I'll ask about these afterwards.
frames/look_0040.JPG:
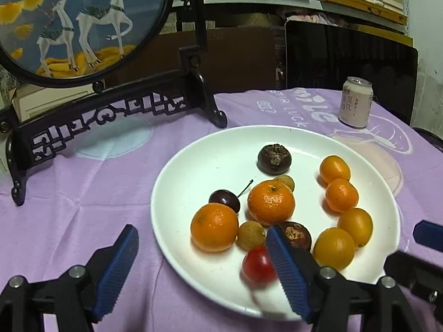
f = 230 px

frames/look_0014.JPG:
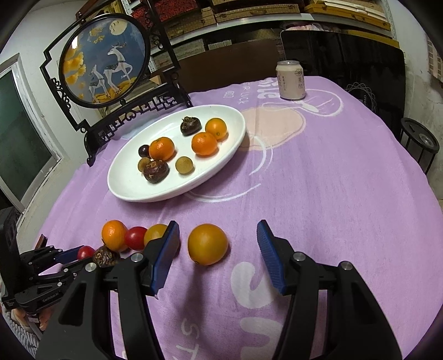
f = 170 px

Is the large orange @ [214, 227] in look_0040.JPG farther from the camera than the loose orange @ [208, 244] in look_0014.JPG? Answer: yes
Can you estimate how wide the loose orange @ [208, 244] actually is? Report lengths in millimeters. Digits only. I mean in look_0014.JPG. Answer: 36
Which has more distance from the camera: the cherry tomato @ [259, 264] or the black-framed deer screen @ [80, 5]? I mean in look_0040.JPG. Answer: black-framed deer screen
